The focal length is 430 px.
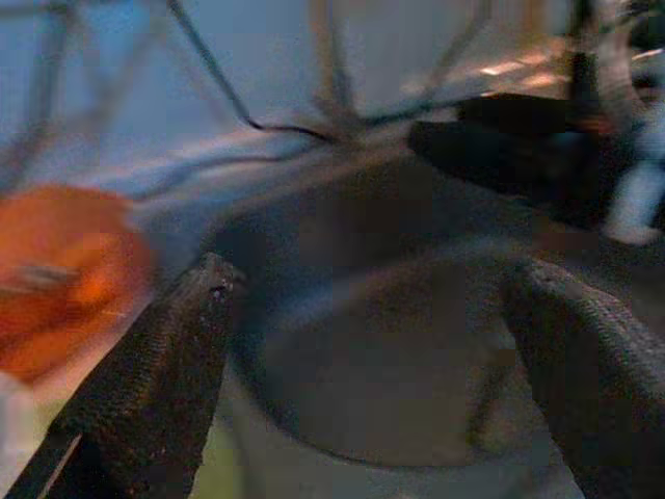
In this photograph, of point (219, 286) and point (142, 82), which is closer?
point (219, 286)

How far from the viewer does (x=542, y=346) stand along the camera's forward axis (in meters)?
0.09

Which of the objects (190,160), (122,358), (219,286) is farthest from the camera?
(190,160)

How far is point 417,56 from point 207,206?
1.214 ft

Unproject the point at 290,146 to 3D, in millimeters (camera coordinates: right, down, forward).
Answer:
(-58, -137, 542)

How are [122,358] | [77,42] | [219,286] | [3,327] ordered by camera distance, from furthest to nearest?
[77,42] > [3,327] > [219,286] > [122,358]

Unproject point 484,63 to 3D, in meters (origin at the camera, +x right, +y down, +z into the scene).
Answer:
(0.234, -0.296, 0.655)

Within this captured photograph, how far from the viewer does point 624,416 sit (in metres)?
0.06

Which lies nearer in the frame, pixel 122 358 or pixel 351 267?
pixel 122 358

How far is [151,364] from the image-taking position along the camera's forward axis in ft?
0.21

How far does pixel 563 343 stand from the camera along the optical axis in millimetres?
79

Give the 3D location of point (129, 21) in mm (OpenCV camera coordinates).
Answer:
(-203, -228, 411)

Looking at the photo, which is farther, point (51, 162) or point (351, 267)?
point (351, 267)

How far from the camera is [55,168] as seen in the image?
0.44m

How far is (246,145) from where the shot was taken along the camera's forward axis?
52.6cm

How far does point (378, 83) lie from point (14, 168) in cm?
44.6

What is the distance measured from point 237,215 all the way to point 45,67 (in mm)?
223

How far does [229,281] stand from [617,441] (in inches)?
3.05

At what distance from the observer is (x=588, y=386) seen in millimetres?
72

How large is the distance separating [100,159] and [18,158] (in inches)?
2.86

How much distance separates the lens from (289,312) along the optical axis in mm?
503

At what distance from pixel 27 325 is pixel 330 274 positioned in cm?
32.5

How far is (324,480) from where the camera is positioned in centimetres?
19.3
